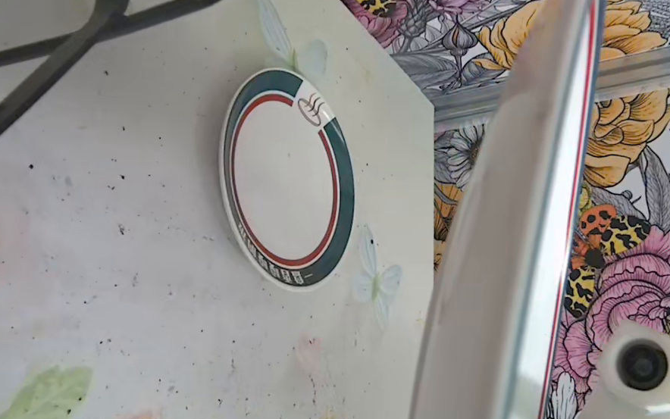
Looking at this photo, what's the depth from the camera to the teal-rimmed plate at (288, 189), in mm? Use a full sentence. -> Relative to the camera, the teal-rimmed plate at (288, 189) sits at a depth of 470 mm.
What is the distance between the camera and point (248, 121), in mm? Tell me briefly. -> Judging by eye, point (248, 121) is 429 mm from the camera.
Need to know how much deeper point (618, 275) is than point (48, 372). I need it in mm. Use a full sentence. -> The camera's distance to point (618, 275) is greater than its distance to point (48, 372) by 352 mm.
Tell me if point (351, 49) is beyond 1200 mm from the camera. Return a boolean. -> False
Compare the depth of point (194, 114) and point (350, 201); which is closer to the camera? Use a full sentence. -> Of point (194, 114) and point (350, 201), nearest the camera position is point (194, 114).
